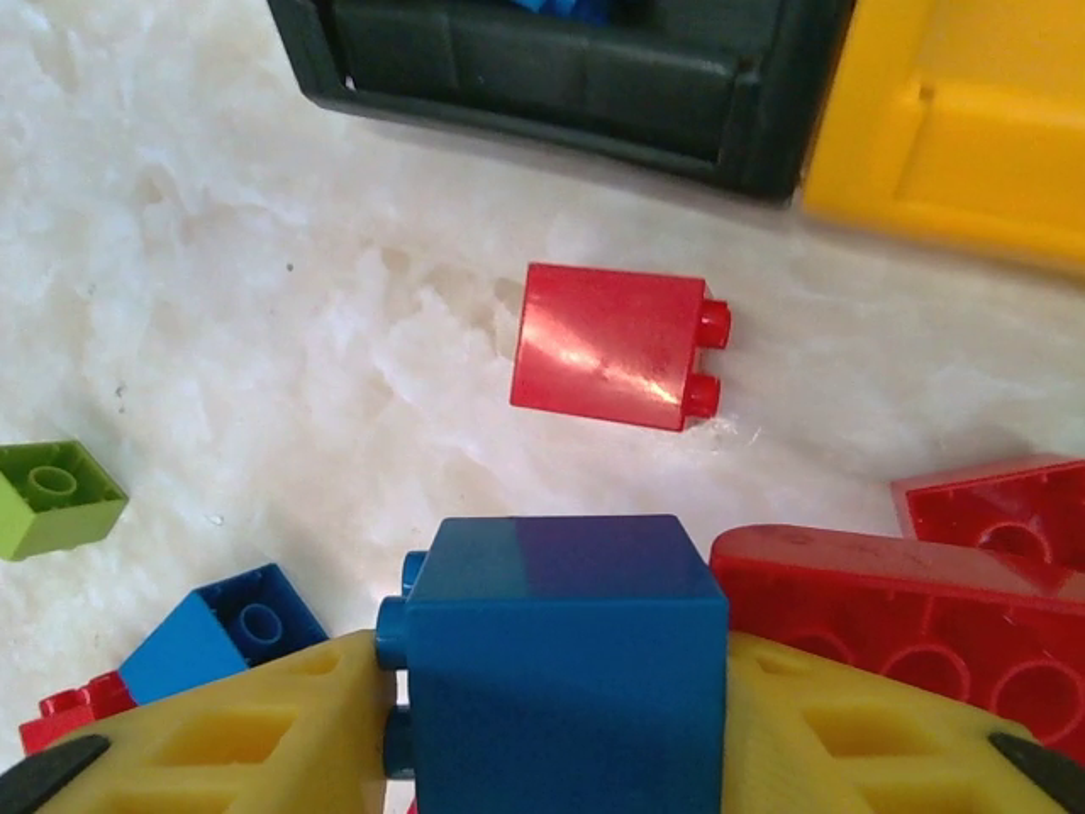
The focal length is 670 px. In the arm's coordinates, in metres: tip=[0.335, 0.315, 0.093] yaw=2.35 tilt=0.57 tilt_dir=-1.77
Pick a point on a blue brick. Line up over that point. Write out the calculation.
Blue brick: at (551, 596)
Where the gripper would land: (547, 666)
Offset right in the picture ≈ 0.006 m
Offset up in the picture ≈ 0.014 m
Picture right, in the arm's axes = (cos(yaw), sin(yaw)) = (cos(2.35), sin(2.35)) = (-0.703, 0.711)
Picture up, in the arm's axes = (-sin(yaw), cos(yaw)) = (-0.711, -0.703)
Move = offset right × picture right + offset up × picture up = 0.006 × (-0.703, 0.711) + 0.014 × (-0.711, -0.703) = (-0.014, -0.006) m
New position = tip + move = (0.335, 0.315) + (-0.014, -0.006) = (0.321, 0.309) m
Distance to move = √((-0.014)² + (-0.006)²) = 0.015 m
Lined up to begin with (within 0.02 m)? 0.015 < 0.02, so yes
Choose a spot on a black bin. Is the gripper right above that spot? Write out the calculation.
Black bin: at (560, 85)
Where the gripper would land: (547, 666)
Offset right in the picture ≈ -0.011 m
Offset up in the picture ≈ 0.104 m
Picture right, in the arm's axes = (cos(yaw), sin(yaw)) = (cos(2.35), sin(2.35)) = (-0.703, 0.711)
Picture up, in the arm's axes = (-sin(yaw), cos(yaw)) = (-0.711, -0.703)
Move = offset right × picture right + offset up × picture up = -0.011 × (-0.703, 0.711) + 0.104 × (-0.711, -0.703) = (-0.066, -0.081) m
New position = tip + move = (0.335, 0.315) + (-0.066, -0.081) = (0.269, 0.234) m
Distance to move = √((-0.066)² + (-0.081)²) = 0.104 m
Lined up (within 0.02 m)? 0.104 ≥ 0.02, so no
